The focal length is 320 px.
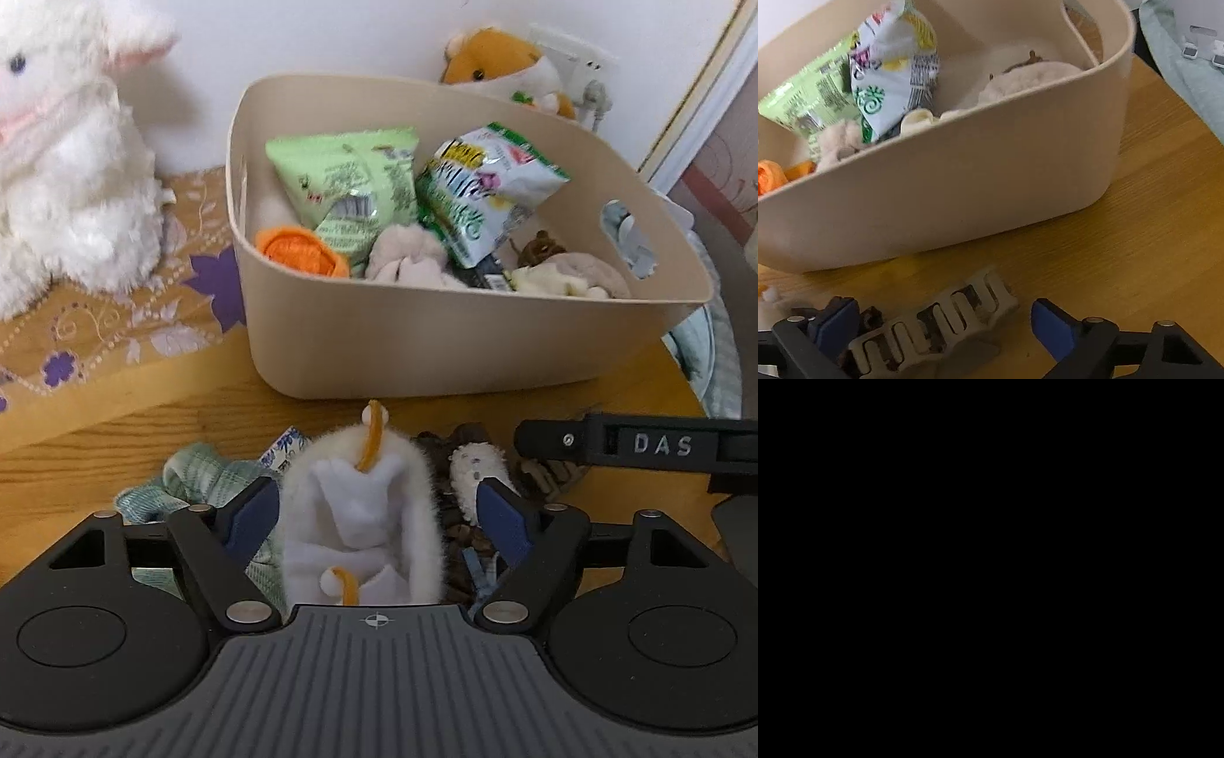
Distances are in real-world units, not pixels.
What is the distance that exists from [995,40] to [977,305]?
23.8 centimetres

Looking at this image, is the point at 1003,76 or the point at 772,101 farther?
the point at 772,101

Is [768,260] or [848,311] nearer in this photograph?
[848,311]

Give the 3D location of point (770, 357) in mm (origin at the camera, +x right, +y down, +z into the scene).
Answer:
(-59, 45, 65)

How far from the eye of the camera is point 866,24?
192 mm

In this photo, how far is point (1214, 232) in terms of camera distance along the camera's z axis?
17.2 cm

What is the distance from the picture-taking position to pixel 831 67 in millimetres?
236

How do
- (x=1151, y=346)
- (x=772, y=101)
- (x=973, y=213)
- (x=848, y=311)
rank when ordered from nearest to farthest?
(x=1151, y=346), (x=848, y=311), (x=973, y=213), (x=772, y=101)

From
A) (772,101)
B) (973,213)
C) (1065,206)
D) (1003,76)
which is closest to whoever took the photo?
(973,213)

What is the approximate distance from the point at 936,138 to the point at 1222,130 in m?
0.30

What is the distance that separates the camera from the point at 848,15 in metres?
0.24

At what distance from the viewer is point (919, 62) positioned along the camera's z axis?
0.21 meters

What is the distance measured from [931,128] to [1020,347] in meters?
0.13

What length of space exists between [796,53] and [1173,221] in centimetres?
33.7

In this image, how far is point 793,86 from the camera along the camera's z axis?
0.24 meters

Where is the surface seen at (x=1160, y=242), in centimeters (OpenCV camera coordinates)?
(10.5, 2.9, 18.0)

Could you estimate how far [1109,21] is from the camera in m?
0.13

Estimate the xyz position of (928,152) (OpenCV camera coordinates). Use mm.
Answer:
(-21, -13, 111)

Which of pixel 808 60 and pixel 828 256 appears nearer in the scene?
pixel 828 256

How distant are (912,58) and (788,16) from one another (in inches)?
8.99

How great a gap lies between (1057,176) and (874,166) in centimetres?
8.1

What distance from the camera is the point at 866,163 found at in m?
0.11

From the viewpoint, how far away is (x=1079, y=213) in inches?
7.99
